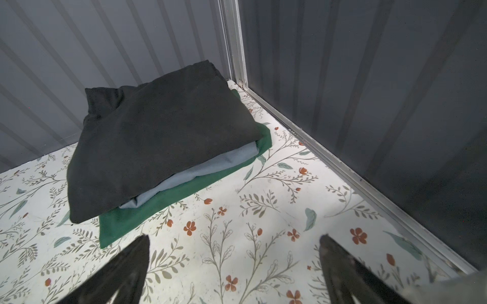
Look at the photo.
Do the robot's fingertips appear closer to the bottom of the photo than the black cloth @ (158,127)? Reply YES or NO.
YES.
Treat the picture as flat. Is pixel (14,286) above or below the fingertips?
Pixel (14,286) appears below the fingertips in the picture.
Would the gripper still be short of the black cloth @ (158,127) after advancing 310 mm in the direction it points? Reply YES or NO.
NO
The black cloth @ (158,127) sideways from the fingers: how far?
101 mm left to line up with the black cloth @ (158,127).
